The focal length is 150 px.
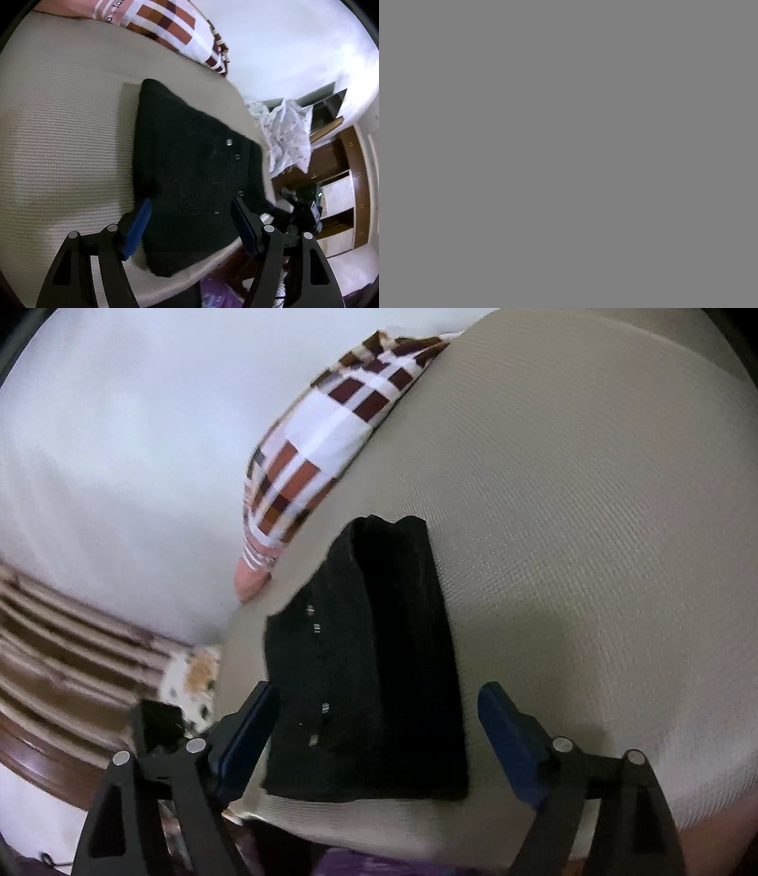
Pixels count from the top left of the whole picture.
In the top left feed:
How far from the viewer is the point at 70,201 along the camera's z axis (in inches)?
4.00

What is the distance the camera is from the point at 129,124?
17.7 centimetres

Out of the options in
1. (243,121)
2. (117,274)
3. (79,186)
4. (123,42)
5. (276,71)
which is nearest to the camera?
(117,274)

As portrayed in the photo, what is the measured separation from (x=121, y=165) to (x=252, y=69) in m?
0.84

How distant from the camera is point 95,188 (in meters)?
0.13

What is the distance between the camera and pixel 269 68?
0.64 meters

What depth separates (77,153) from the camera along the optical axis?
0.12m

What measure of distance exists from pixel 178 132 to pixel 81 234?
0.17 meters

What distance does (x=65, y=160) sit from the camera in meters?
0.11

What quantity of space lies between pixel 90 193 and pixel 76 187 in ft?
0.05

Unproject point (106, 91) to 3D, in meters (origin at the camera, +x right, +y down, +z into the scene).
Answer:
(-0.113, -0.092, 0.161)

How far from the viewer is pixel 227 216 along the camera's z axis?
22.2cm

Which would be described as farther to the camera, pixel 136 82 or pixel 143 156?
pixel 136 82

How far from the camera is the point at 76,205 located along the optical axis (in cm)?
10.5

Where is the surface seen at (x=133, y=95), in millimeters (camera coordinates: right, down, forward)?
(-84, -96, 193)

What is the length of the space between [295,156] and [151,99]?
3.667 feet

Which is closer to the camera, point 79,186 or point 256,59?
point 79,186
